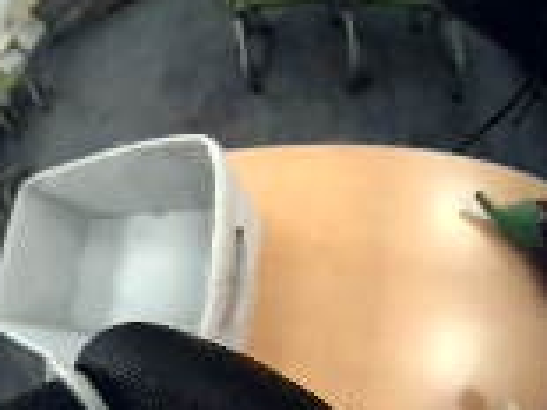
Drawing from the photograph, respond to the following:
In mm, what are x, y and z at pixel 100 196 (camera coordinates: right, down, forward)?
(-226, -19, 326)

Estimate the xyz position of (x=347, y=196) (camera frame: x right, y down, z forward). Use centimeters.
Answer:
(9.8, -1.3, 39.5)

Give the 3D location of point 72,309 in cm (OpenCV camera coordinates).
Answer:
(-31.4, 17.2, 34.3)

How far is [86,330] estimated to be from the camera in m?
0.329

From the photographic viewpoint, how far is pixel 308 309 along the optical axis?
0.348 m

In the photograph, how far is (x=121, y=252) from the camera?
371 millimetres

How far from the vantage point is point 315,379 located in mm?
317

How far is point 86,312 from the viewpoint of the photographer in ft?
1.119

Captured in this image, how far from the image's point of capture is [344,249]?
0.370 m

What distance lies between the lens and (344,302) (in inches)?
13.69

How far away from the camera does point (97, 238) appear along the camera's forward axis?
38.8 centimetres

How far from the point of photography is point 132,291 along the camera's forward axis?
0.345 meters
